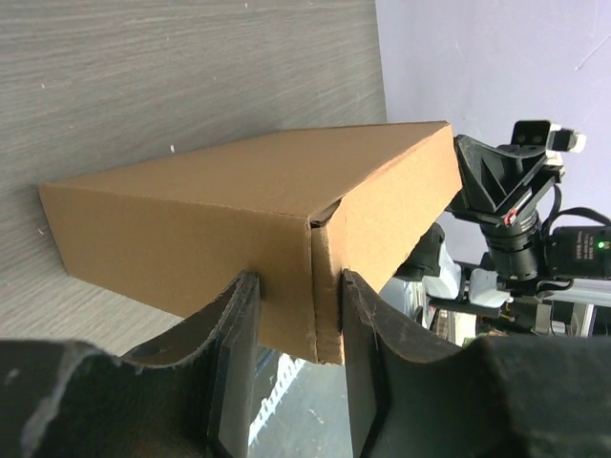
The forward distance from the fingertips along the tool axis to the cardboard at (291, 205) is 0.01 metres.
